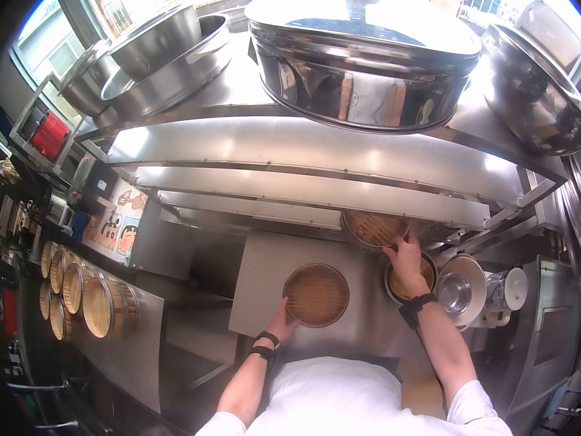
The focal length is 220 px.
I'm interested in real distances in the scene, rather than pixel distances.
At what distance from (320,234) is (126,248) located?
95.0 cm

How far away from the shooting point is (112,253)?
35.17 inches

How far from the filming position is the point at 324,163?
0.397 meters

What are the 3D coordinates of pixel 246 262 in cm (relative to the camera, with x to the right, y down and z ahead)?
(-16.6, 16.8, 82.6)

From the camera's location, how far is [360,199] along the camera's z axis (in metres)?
0.548

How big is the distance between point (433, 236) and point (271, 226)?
0.612 metres

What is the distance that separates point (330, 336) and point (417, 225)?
0.839m

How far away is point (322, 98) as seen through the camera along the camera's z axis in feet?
0.888

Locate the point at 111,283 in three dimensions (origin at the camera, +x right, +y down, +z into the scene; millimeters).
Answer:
(-637, 228, 572)

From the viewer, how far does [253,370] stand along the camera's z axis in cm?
42.2

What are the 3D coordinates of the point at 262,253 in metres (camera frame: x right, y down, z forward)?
(-0.107, 0.134, 0.836)

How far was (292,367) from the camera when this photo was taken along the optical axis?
491mm

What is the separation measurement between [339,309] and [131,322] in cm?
73.6

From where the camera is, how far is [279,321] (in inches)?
23.27

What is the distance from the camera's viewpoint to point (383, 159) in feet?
1.259

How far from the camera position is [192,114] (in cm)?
81.8

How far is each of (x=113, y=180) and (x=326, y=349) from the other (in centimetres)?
167.0
